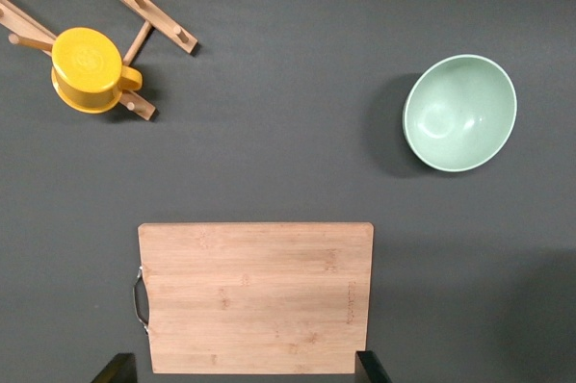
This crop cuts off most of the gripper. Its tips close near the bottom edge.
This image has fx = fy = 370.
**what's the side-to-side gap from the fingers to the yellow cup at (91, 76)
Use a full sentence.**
For the fingers to line up with the yellow cup at (91, 76), the hand should shift 17.8 centimetres left.

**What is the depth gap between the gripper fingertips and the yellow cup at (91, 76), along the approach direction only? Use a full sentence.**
Depth-wise, along the approach, the yellow cup at (91, 76) lies in front of the fingers by 24.1 centimetres.

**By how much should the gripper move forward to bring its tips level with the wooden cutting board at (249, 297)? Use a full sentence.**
Counting only the direction the gripper points, the wooden cutting board at (249, 297) is ahead of the jaw tips by 38.1 centimetres.

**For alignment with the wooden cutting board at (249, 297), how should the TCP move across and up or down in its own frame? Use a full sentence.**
The alignment correction needed for the wooden cutting board at (249, 297) in the tool frame is 2.1 centimetres left and 6.4 centimetres down.

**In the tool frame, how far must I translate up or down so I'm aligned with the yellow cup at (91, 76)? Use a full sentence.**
The gripper's vertical error to the yellow cup at (91, 76), expressed in its own frame, is 20.8 centimetres up.

